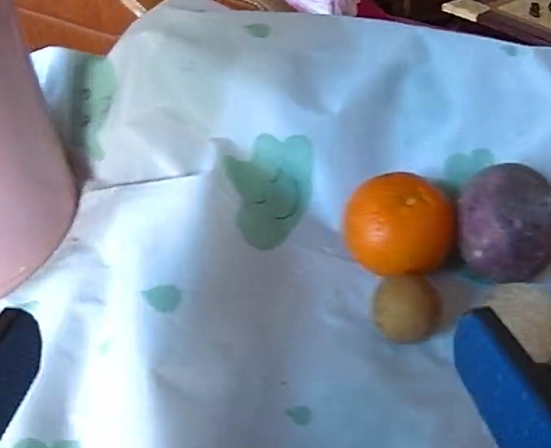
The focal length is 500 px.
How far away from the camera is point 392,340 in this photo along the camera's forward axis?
18.1cm

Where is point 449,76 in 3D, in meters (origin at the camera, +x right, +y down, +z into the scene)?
(0.090, -0.073, 0.235)

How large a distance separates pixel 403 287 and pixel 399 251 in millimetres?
19

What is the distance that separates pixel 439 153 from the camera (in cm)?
23.1

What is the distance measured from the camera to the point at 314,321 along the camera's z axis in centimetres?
19.2

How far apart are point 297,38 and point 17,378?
8.38 inches

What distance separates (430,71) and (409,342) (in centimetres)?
13.8

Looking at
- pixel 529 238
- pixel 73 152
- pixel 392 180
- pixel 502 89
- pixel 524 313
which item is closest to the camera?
pixel 524 313

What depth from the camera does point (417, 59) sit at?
0.786 ft

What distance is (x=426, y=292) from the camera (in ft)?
0.582

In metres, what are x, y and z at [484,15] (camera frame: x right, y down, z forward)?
(0.689, -0.652, 1.409)

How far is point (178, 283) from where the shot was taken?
17.3 cm

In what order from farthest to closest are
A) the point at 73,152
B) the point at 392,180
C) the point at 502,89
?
the point at 73,152 > the point at 502,89 > the point at 392,180

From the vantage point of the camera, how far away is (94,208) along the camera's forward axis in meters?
0.232

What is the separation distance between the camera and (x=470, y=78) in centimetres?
23.3

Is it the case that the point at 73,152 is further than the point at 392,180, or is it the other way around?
the point at 73,152

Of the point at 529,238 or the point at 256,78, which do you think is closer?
the point at 529,238

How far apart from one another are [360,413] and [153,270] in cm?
8.9

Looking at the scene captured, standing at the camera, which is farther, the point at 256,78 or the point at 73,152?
the point at 73,152

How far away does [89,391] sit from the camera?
6.23 inches

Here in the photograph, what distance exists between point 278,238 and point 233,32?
0.109 metres

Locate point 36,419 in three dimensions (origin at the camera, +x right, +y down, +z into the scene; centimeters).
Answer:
(-8.1, 7.0, 15.0)

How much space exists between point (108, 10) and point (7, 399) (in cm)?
103.0
